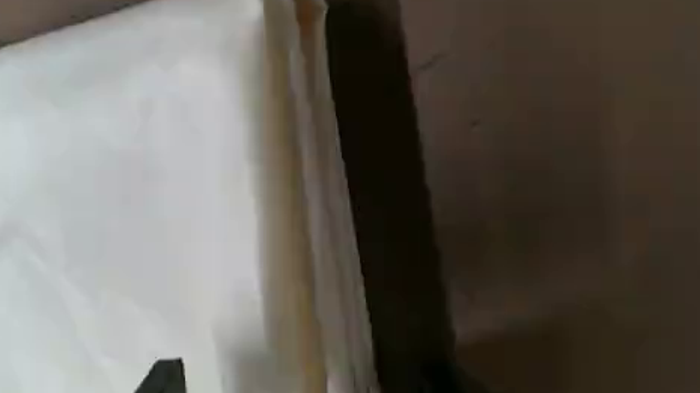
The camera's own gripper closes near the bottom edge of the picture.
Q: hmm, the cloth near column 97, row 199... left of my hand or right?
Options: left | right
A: left
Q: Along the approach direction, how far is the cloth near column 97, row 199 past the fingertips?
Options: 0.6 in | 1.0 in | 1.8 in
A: 0.6 in
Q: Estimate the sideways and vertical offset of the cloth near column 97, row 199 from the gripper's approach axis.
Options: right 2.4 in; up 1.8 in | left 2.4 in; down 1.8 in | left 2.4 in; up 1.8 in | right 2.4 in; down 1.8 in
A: left 2.4 in; up 1.8 in
